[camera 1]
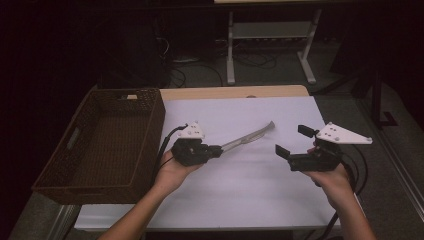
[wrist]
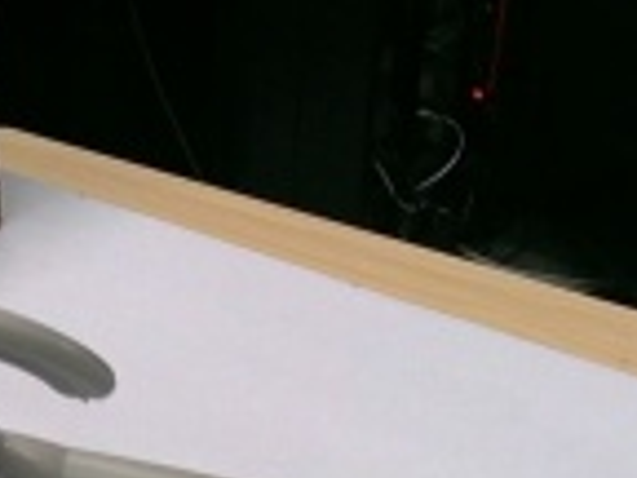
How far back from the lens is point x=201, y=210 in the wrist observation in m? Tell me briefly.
Around 0.631 m.
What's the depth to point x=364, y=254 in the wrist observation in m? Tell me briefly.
0.583 m.
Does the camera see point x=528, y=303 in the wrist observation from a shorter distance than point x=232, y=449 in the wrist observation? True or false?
false
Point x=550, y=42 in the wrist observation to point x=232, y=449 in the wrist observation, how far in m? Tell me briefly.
About 1.400 m.
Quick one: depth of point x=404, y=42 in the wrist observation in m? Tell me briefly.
Somewhere near 1.793 m.
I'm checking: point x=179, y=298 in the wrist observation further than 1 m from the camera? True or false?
false
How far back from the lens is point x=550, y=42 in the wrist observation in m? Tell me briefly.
The camera is 1.678 m from point x=550, y=42 in the wrist observation.
